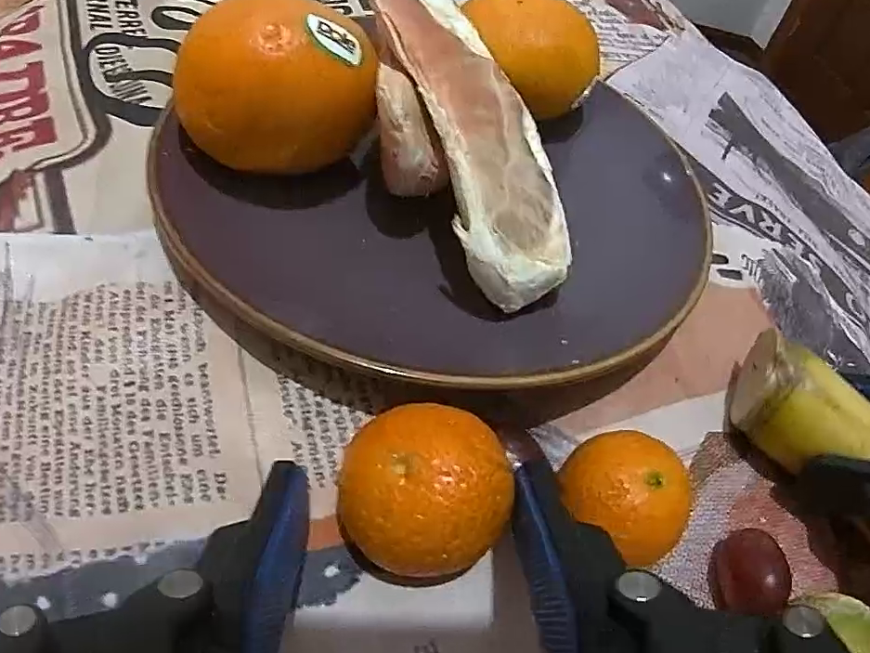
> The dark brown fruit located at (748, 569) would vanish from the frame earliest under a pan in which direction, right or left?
left
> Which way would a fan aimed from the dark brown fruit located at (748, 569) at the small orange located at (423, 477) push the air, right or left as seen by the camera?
left
